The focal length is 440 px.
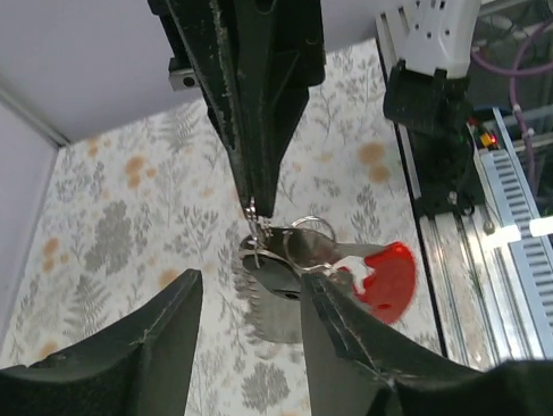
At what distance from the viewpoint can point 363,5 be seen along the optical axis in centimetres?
77.5

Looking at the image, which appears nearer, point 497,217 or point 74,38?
point 497,217

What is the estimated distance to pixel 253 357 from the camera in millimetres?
553

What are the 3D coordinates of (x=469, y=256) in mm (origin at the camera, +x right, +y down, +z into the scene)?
(225, 57, 521)

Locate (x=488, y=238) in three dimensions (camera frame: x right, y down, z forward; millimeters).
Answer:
(248, 35, 522)

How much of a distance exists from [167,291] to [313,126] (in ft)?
2.040

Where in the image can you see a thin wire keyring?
(316,225)

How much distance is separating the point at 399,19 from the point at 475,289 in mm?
486

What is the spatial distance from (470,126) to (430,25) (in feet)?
0.635

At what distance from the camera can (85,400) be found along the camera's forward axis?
5.0 centimetres

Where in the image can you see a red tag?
[390,279]

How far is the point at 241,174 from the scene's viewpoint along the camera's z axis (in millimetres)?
170

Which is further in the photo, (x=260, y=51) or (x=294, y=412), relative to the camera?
(x=294, y=412)

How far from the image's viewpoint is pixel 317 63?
0.213 meters

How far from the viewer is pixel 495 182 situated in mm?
554

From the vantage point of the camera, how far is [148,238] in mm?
728

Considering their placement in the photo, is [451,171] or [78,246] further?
[78,246]

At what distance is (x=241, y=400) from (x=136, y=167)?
0.489m

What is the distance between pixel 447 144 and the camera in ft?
1.818
